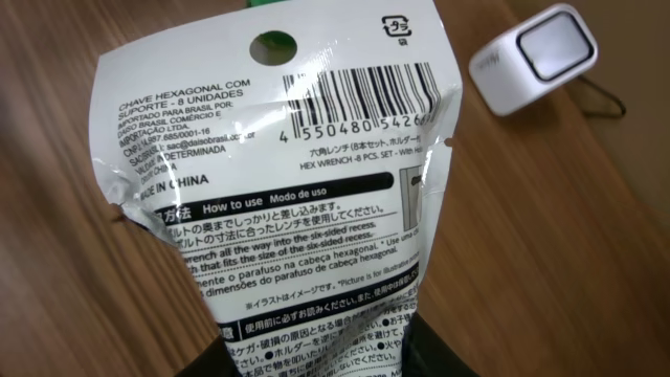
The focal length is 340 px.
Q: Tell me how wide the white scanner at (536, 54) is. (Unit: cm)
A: Probably around 8.9 centimetres.
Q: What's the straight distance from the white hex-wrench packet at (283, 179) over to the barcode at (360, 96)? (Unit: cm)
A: ~2.1 centimetres
